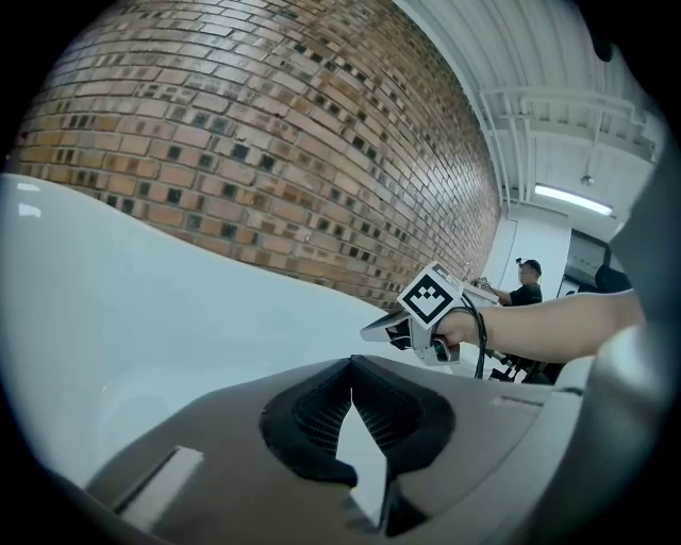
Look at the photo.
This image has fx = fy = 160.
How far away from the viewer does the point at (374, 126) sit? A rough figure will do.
It's 53 centimetres away.
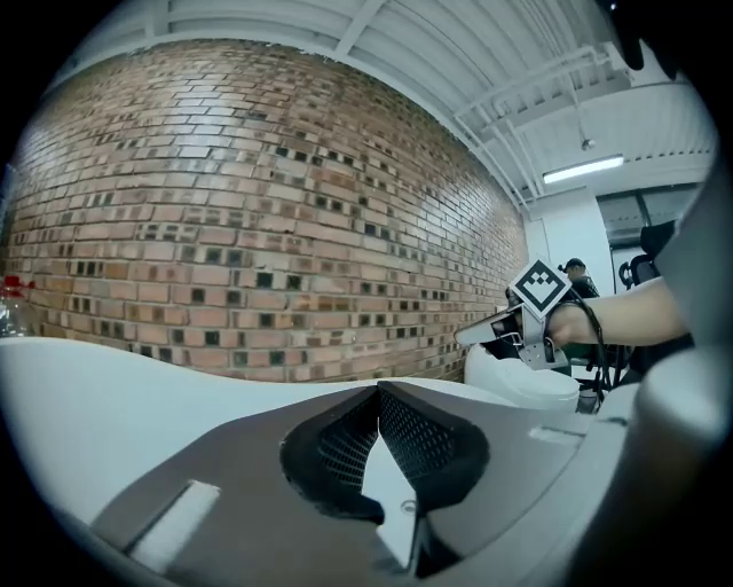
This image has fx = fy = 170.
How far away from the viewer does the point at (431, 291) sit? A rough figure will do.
It's 84 centimetres away.
